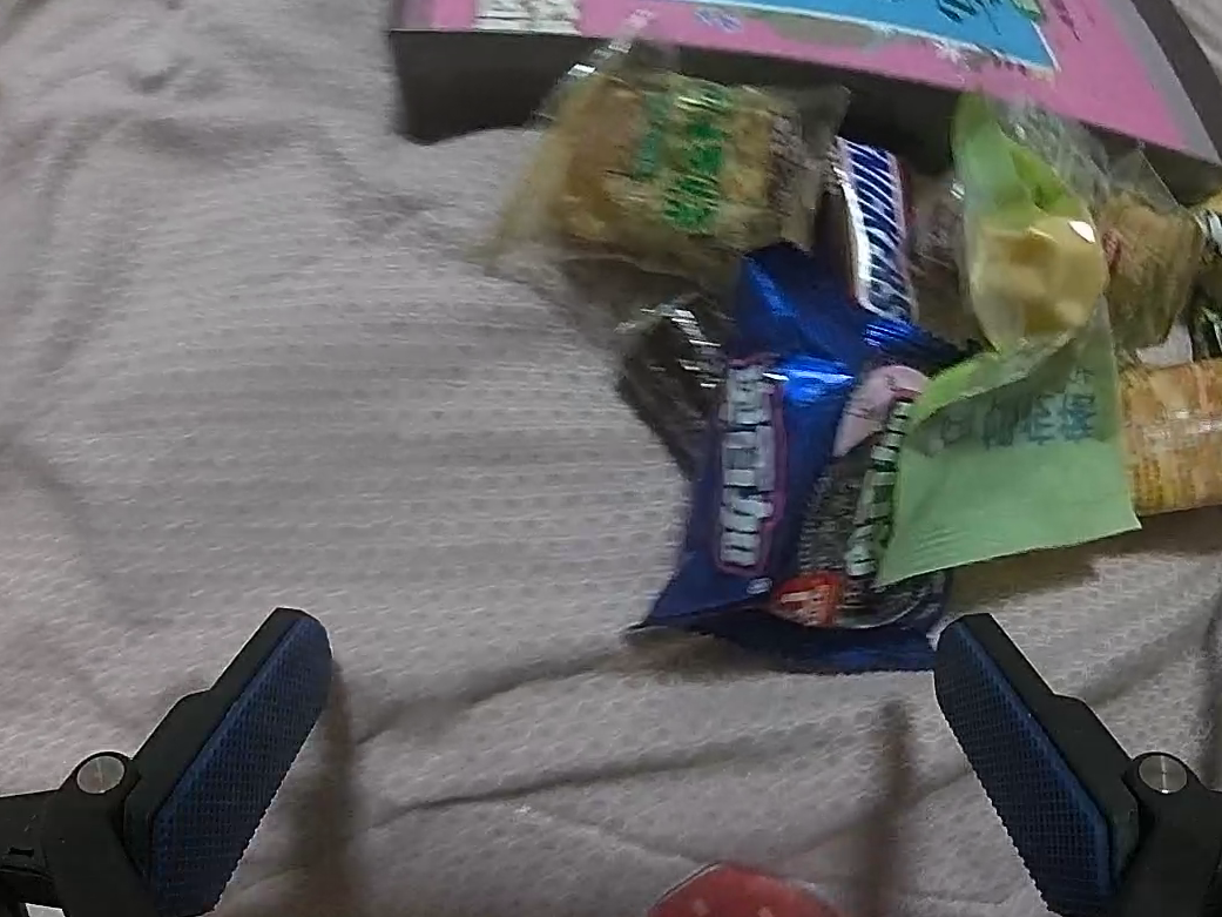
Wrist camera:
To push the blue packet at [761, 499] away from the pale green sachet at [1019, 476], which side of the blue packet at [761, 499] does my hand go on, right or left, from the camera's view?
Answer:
right
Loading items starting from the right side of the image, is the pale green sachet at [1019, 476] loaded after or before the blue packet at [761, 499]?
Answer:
before
